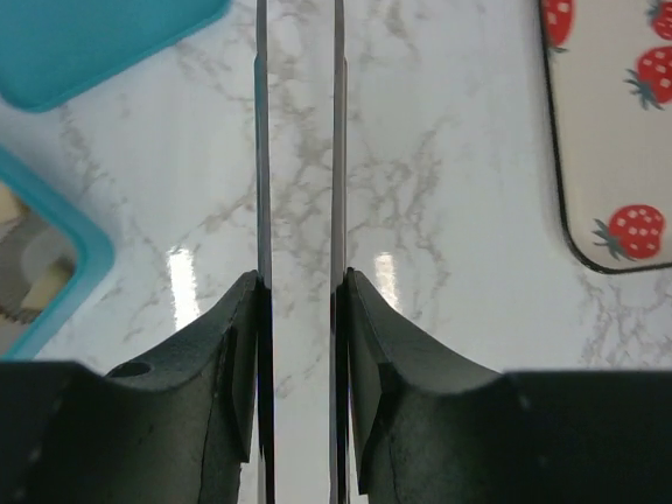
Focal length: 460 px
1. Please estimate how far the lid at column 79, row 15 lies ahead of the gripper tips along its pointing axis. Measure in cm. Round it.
25 cm.
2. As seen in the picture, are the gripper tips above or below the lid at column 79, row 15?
Below.
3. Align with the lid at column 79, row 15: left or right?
Left.
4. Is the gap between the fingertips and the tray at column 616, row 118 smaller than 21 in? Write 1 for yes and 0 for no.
1
